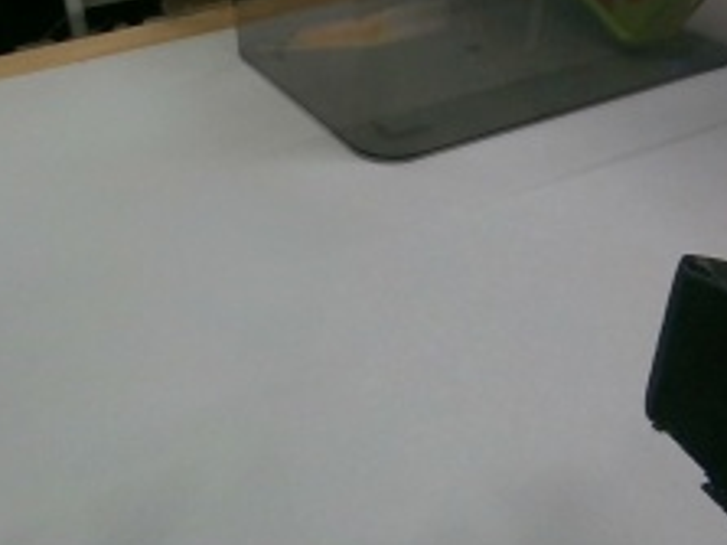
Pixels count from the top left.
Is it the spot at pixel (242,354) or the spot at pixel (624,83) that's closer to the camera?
the spot at pixel (242,354)
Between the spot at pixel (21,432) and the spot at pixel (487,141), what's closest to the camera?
the spot at pixel (21,432)
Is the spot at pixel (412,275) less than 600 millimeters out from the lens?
yep
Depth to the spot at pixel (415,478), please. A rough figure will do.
190 millimeters
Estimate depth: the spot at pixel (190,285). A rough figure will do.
245 millimeters
